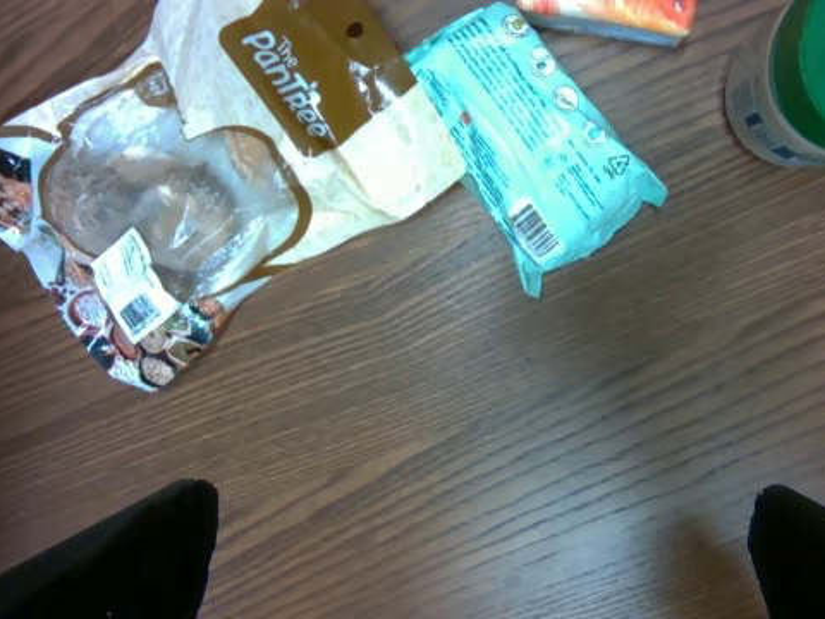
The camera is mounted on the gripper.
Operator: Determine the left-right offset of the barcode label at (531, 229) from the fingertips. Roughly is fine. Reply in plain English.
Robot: Looks like 20 mm to the right.
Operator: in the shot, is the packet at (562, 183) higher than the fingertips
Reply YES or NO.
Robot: YES.
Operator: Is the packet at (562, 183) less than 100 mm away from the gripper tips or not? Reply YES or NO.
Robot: NO
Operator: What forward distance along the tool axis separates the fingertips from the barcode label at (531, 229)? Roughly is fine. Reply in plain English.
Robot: 177 mm or so.
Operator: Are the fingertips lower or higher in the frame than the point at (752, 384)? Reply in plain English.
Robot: The fingertips are lower in the frame.
